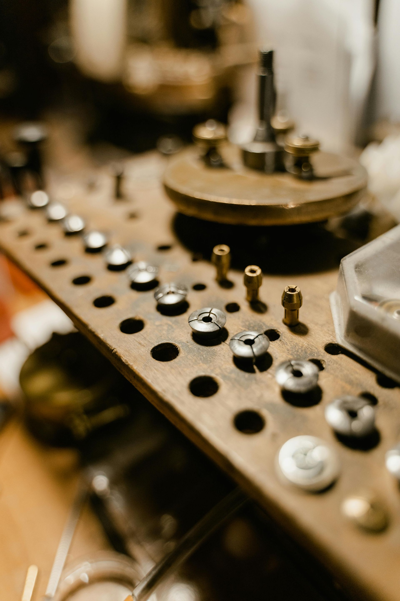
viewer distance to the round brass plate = 20.3cm
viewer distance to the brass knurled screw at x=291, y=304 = 17.0cm
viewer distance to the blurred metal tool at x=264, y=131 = 21.9cm
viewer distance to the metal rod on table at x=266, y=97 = 21.4cm
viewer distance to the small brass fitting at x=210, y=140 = 22.1cm
